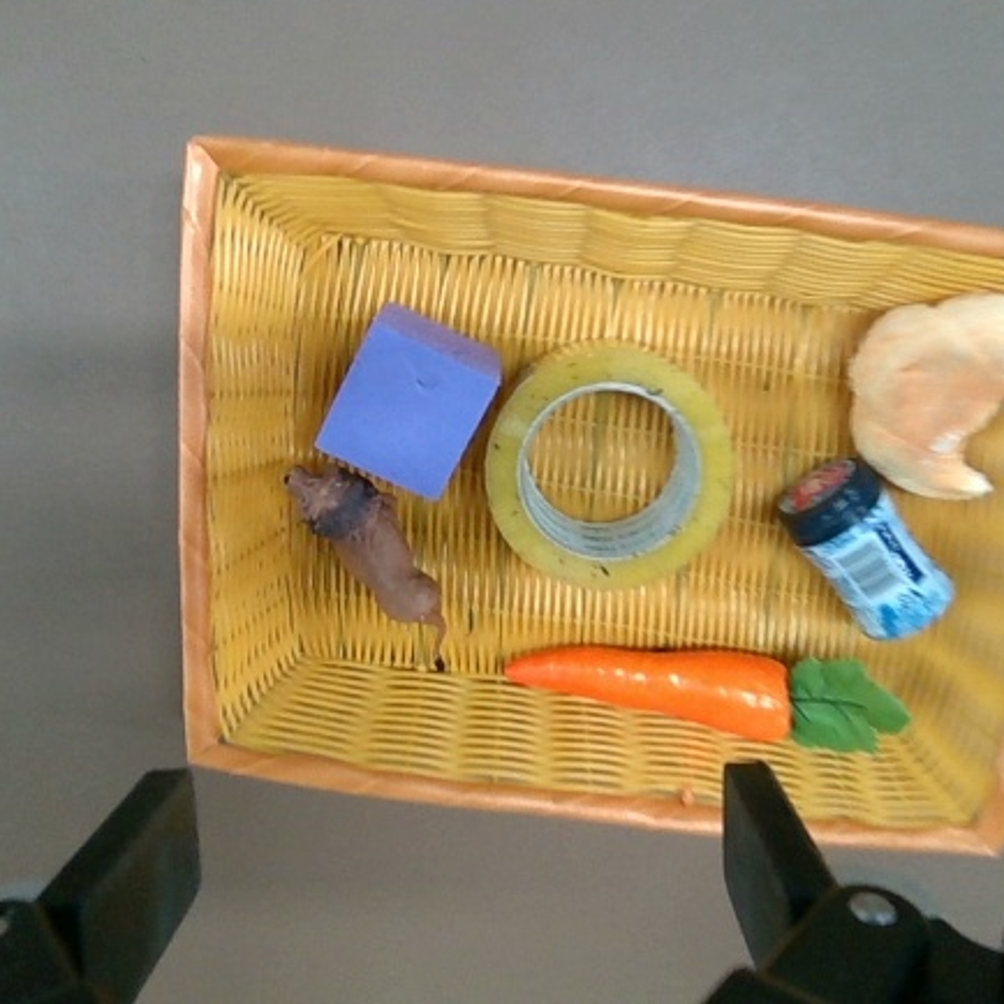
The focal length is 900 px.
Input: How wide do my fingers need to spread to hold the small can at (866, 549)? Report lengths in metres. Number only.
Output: 0.043
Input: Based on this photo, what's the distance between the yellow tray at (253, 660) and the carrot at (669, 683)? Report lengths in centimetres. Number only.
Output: 20.5
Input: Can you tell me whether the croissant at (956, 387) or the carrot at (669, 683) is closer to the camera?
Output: croissant
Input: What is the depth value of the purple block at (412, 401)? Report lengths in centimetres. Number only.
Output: 38.0
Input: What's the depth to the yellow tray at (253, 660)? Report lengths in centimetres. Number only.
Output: 43.4
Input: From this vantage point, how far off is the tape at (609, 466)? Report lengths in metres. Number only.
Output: 0.450
